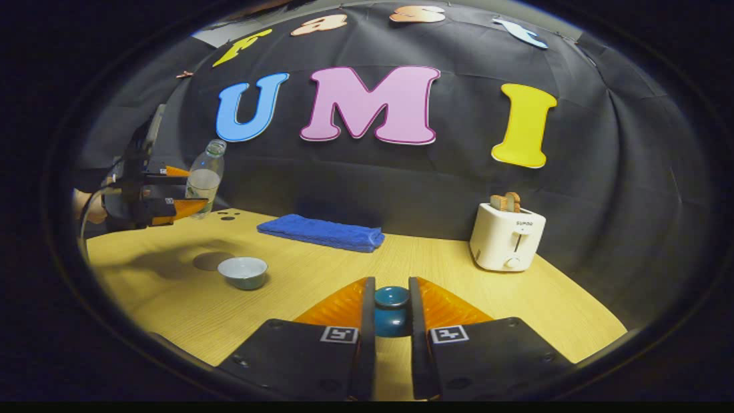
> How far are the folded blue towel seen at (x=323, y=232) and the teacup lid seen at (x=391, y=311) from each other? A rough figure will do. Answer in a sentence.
The segment joining the folded blue towel seen at (x=323, y=232) and the teacup lid seen at (x=391, y=311) has a length of 498 millimetres.
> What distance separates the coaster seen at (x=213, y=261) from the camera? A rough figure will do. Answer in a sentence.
From the viewpoint of this photo, the coaster seen at (x=213, y=261) is 360 millimetres away.
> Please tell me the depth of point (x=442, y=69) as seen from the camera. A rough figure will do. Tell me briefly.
The depth of point (x=442, y=69) is 486 millimetres.
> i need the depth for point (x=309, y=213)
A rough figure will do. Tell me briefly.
Point (x=309, y=213) sits 701 millimetres from the camera.
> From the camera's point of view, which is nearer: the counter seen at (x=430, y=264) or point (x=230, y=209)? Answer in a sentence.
In the comparison between the counter seen at (x=430, y=264) and point (x=230, y=209), the closer to the camera is the counter seen at (x=430, y=264).
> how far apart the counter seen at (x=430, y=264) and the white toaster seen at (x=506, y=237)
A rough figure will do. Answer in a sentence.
The straight-line distance between the counter seen at (x=430, y=264) and the white toaster seen at (x=506, y=237) is 180 millimetres.
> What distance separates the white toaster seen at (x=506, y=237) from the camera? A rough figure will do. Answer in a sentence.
From the lens, the white toaster seen at (x=506, y=237) is about 341 millimetres away.
